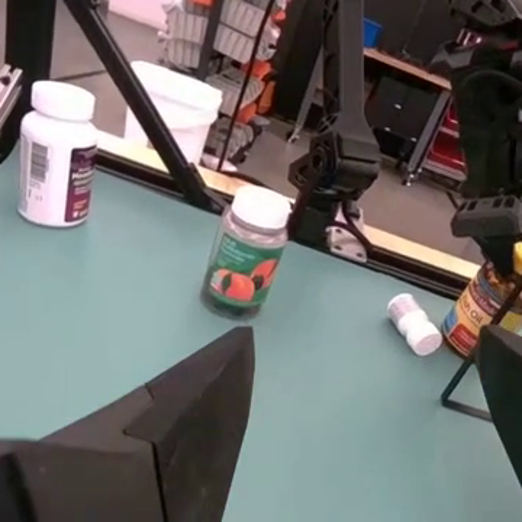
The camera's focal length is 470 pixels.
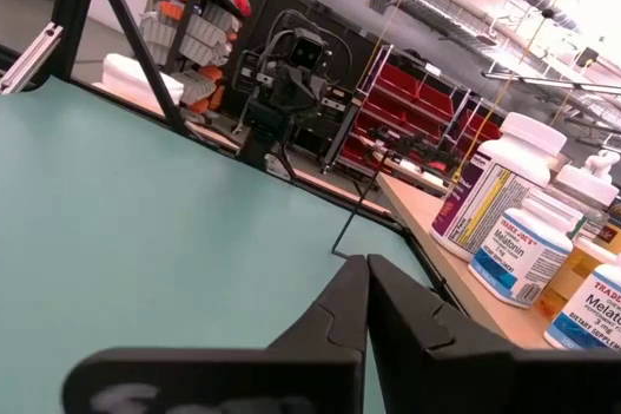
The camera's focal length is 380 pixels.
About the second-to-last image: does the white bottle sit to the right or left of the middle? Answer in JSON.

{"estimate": "left"}

